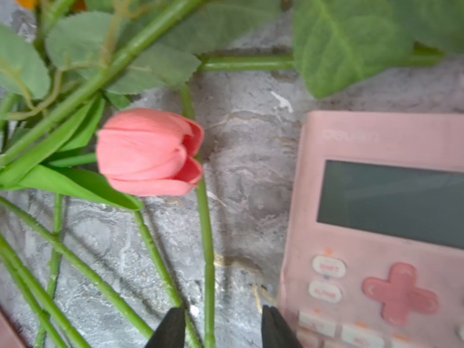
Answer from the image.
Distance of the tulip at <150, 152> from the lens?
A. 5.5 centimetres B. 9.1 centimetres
B. 9.1 centimetres
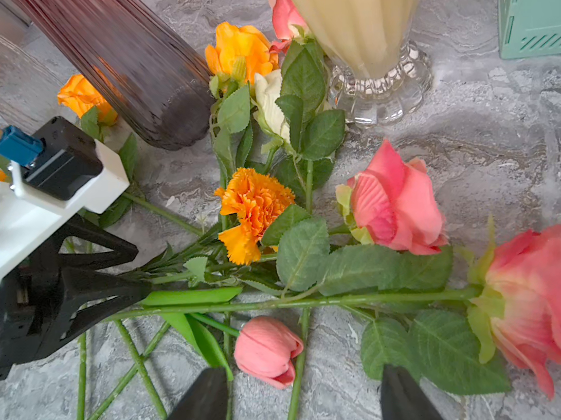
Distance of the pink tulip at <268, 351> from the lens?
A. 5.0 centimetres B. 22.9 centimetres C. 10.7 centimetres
B. 22.9 centimetres
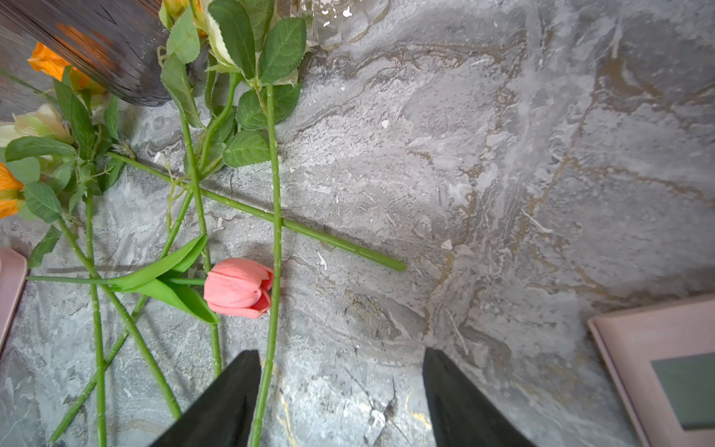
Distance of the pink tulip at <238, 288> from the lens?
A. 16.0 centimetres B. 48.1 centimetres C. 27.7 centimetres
A. 16.0 centimetres
